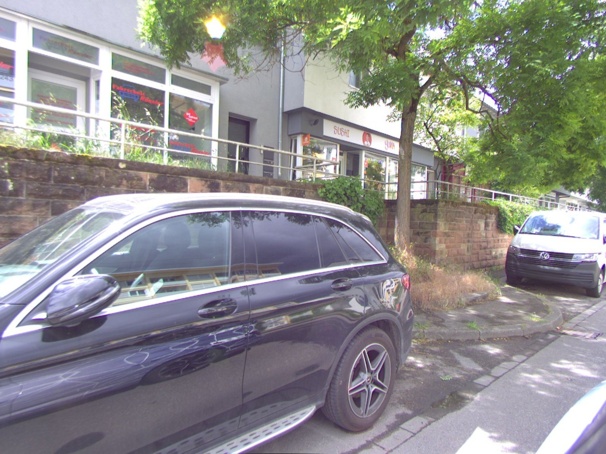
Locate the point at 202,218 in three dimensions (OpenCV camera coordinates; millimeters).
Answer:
(-584, -50, 2134)

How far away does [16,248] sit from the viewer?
2493 millimetres

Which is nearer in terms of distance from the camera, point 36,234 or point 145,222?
point 145,222

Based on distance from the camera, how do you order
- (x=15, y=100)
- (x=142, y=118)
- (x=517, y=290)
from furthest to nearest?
(x=517, y=290), (x=142, y=118), (x=15, y=100)

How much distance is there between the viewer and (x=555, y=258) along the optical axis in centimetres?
883

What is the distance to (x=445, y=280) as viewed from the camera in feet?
21.4

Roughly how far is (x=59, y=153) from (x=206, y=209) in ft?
8.17

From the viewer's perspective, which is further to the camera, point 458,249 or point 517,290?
point 458,249

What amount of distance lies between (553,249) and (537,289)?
96 centimetres

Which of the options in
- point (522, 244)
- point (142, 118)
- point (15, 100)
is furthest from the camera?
point (522, 244)

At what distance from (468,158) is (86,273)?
9992mm

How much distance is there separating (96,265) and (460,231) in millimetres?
9006

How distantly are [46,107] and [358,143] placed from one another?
35.5 feet

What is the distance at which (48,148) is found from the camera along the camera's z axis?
12.4 ft

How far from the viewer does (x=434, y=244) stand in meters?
9.25

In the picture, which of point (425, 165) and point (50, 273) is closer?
point (50, 273)

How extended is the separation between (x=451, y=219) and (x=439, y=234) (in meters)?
0.69

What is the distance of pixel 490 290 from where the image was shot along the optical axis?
722cm

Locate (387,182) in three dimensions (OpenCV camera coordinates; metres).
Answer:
(2.25, -1.17, 10.25)

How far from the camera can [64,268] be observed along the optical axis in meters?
2.74

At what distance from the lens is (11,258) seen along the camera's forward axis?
2.37 meters

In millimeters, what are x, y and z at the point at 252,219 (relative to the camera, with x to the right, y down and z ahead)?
(-312, -45, 2283)

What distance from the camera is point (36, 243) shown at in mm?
2321
